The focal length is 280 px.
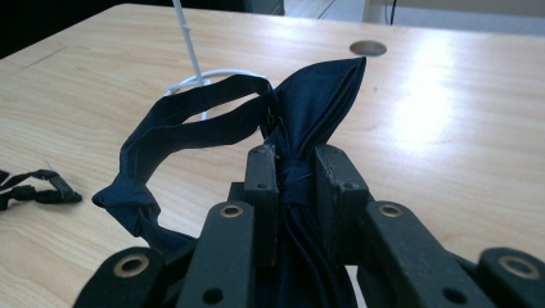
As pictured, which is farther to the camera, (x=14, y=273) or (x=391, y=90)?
(x=391, y=90)

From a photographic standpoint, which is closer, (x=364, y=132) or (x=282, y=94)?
(x=282, y=94)

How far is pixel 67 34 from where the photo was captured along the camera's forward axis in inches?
20.22

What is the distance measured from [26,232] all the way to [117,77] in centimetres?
23.3

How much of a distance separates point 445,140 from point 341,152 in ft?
0.67

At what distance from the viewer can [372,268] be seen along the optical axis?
6.9 centimetres

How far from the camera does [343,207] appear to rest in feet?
0.25

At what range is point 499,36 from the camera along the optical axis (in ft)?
1.23

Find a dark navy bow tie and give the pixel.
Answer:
(309, 109)

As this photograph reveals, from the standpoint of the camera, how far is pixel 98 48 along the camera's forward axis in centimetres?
45.7

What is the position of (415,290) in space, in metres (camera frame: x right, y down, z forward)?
(0.025, 0.024, 0.048)

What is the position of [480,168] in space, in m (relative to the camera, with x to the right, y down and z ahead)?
(0.170, 0.012, 0.226)

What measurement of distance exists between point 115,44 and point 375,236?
0.53 meters

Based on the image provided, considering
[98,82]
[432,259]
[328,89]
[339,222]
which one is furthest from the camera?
[98,82]

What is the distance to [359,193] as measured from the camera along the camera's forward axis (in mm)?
74

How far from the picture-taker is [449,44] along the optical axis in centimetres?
37.3

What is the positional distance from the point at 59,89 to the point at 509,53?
0.58 m

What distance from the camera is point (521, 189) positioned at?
0.21m
